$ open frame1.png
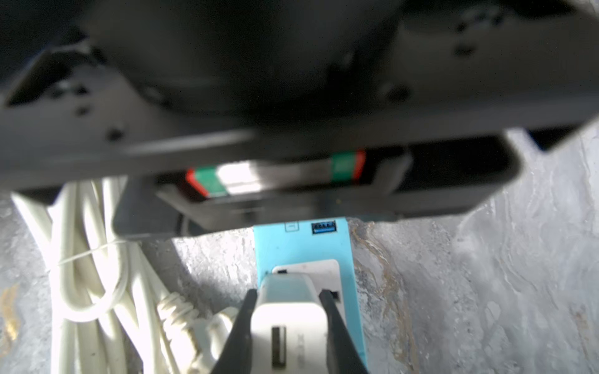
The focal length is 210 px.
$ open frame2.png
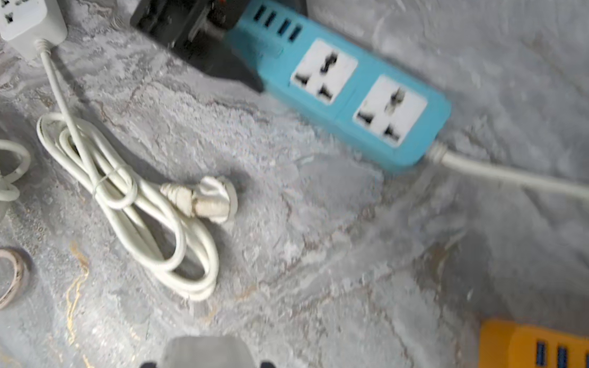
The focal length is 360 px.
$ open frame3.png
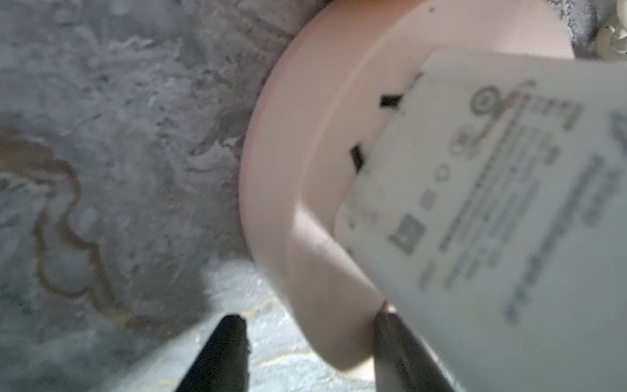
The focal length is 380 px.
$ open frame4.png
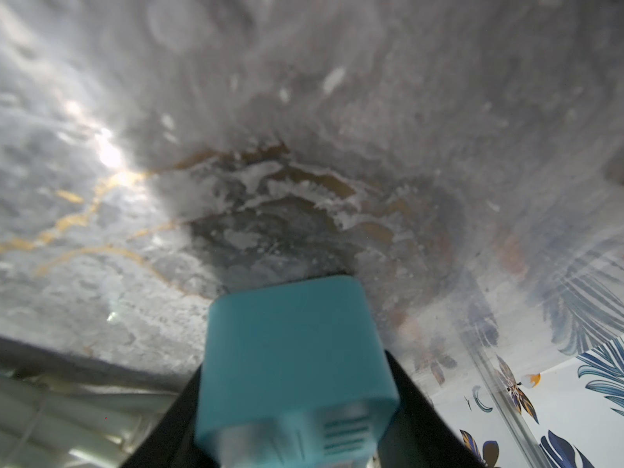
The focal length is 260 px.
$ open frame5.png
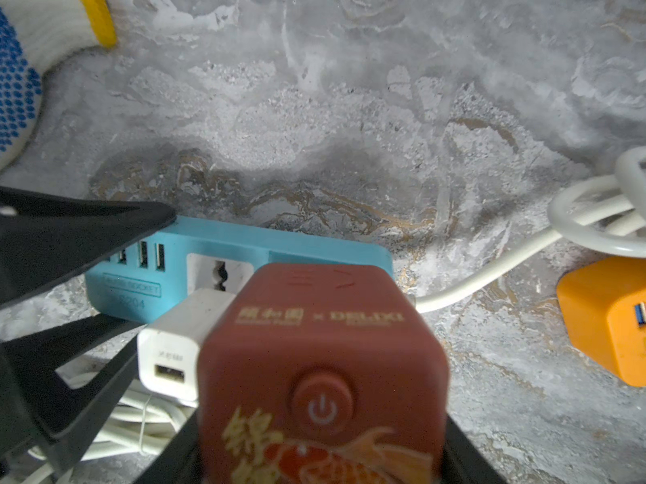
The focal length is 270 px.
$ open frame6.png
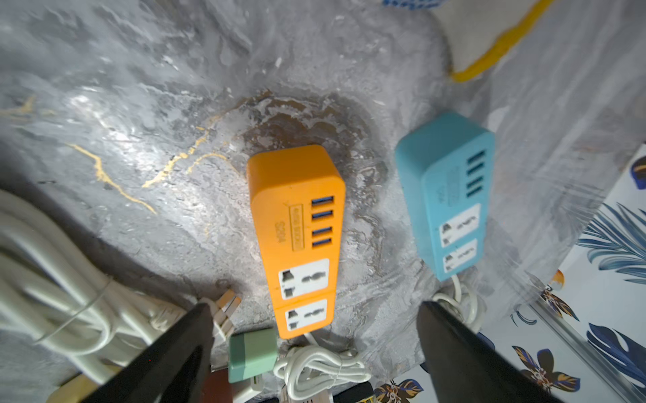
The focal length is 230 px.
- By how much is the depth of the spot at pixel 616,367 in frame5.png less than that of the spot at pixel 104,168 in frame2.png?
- 11.7 centimeters
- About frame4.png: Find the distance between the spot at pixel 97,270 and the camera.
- ~5.9 centimeters
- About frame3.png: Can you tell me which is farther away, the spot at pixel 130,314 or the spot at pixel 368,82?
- the spot at pixel 130,314
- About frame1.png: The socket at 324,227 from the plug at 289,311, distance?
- ~4.6 centimeters
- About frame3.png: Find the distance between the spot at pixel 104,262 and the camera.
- ~8.3 centimeters
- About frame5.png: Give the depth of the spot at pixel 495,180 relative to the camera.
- ~15.3 centimeters
